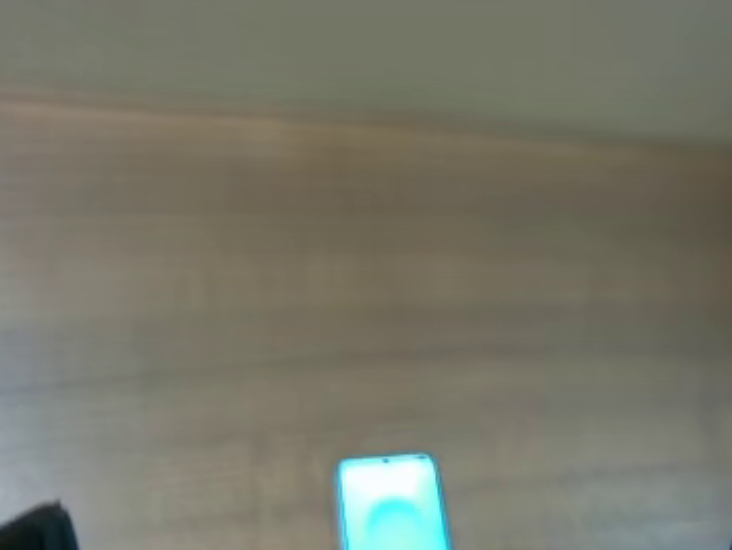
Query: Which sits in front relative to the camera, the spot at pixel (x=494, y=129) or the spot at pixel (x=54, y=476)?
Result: The spot at pixel (x=54, y=476).
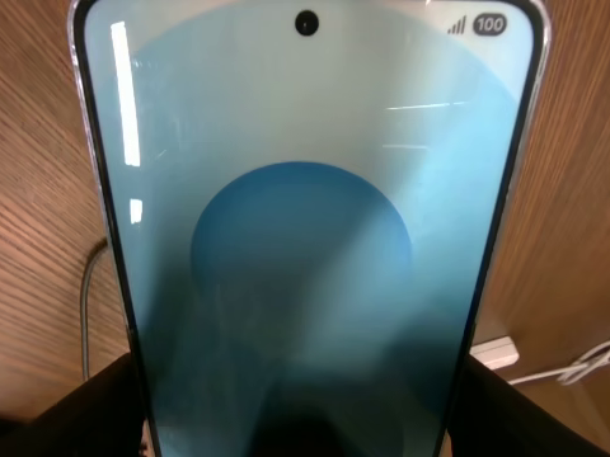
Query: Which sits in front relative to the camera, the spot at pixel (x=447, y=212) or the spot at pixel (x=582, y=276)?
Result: The spot at pixel (x=447, y=212).
